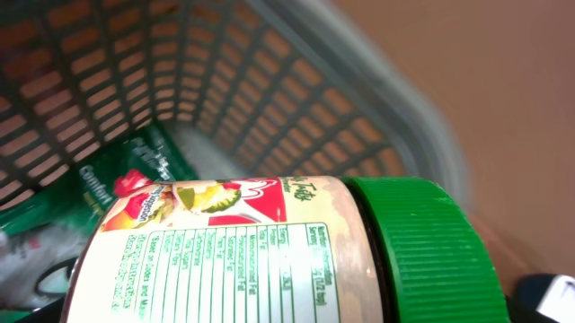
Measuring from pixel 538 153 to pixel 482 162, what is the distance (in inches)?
3.29

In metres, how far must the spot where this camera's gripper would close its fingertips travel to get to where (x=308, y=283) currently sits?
0.044

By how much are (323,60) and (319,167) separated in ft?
0.393

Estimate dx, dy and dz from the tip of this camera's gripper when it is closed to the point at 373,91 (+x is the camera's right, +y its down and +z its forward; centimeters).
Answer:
(6.6, -8.7, 12.6)

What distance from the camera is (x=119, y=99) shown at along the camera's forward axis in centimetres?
28.0

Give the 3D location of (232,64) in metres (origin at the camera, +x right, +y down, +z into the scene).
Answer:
(-0.053, -0.093, 0.277)

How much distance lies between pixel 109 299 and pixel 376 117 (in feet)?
0.704

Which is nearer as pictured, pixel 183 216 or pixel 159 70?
pixel 183 216

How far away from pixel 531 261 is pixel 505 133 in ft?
1.050

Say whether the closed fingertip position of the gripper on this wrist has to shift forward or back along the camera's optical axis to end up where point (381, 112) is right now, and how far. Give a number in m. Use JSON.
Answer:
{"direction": "forward", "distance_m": 0.133}

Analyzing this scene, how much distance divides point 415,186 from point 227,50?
23.9cm

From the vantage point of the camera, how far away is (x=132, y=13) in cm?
21.9

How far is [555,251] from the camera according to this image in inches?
22.27

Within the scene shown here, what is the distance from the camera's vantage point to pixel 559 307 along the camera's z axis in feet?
1.645

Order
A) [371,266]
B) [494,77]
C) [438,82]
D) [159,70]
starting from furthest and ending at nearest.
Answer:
[438,82], [494,77], [159,70], [371,266]

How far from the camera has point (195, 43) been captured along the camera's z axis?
10.65 inches

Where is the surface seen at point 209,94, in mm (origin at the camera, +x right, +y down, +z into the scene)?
(-87, -75, 325)

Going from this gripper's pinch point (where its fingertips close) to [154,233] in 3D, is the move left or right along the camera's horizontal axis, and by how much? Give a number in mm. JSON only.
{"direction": "left", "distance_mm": 27}

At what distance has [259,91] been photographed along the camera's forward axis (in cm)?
28.5

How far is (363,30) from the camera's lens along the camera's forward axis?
505mm

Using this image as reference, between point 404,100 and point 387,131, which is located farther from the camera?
point 387,131

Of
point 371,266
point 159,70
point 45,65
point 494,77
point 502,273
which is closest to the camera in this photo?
point 371,266

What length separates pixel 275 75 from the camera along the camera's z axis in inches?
10.32

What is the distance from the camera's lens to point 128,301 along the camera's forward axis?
0.055 m

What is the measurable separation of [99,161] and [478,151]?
0.590 metres

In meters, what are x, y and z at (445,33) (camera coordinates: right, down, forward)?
(0.235, -0.192, 0.432)

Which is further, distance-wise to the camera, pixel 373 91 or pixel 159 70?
pixel 159 70
